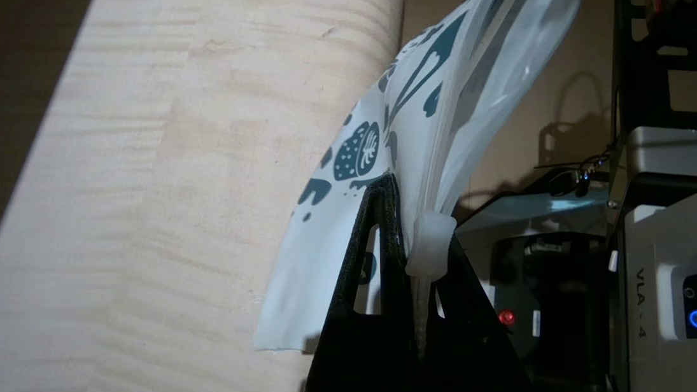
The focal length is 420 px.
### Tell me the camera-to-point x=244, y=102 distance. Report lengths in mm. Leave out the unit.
254

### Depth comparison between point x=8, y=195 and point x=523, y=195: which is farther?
point x=523, y=195

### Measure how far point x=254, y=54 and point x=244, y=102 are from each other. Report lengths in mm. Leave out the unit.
35

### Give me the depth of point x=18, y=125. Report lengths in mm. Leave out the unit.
263

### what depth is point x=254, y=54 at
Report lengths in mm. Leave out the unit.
265

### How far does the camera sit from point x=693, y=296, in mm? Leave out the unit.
371

